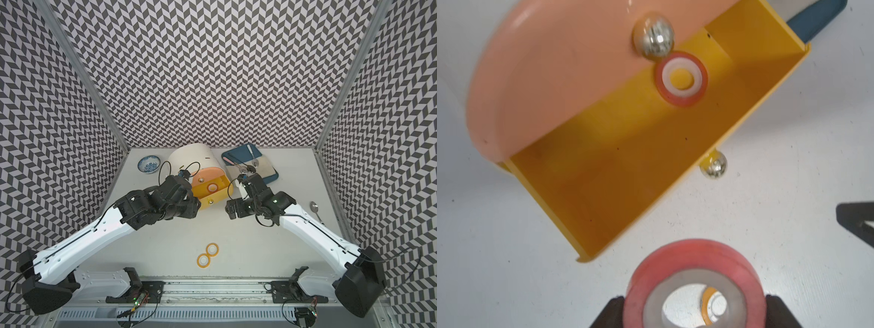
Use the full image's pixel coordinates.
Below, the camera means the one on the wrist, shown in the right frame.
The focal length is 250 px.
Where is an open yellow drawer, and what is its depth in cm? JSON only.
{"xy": [613, 188], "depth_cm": 24.0}
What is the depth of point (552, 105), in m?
0.137
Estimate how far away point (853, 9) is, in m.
0.453
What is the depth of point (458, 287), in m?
0.279
